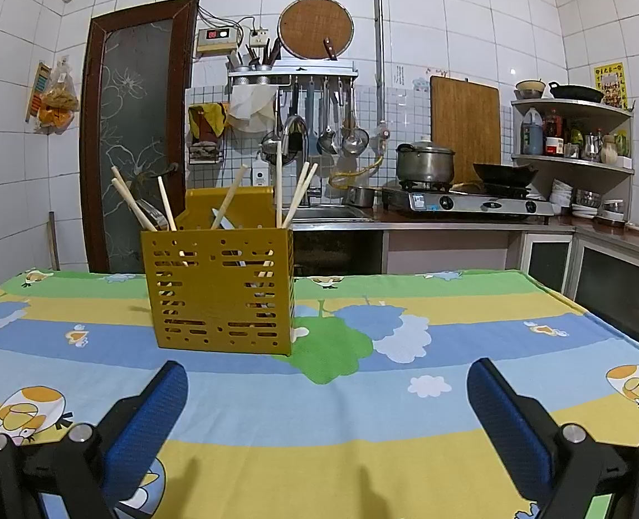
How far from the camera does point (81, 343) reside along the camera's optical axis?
1.087ft

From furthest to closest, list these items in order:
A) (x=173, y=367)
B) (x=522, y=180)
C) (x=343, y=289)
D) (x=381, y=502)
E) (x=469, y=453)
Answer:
1. (x=522, y=180)
2. (x=343, y=289)
3. (x=469, y=453)
4. (x=381, y=502)
5. (x=173, y=367)

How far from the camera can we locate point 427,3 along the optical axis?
1424mm

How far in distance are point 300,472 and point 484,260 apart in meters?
1.26

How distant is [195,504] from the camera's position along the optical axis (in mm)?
159

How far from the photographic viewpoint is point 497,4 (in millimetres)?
1442

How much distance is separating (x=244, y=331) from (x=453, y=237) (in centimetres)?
104.2

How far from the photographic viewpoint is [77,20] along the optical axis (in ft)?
4.00

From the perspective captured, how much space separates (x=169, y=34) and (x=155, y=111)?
424mm

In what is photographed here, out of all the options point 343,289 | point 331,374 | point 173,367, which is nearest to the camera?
point 173,367

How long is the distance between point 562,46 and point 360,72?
4.976 ft

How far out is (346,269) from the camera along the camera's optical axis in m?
1.23

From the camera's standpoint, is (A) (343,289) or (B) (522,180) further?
(B) (522,180)

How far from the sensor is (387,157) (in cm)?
159.7

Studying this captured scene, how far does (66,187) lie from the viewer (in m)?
1.47

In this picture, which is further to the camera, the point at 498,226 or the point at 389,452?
the point at 498,226

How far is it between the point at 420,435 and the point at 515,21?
2328 mm

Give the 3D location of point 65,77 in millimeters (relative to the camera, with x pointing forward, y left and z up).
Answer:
(1226, 1324, 945)

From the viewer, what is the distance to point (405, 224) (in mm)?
1096

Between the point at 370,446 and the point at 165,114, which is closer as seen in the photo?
the point at 370,446

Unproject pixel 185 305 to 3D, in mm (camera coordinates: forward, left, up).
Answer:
(331, 138, -47)

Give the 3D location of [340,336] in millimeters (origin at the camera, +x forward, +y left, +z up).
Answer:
(380, -23, -87)

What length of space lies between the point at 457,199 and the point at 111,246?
1.69m
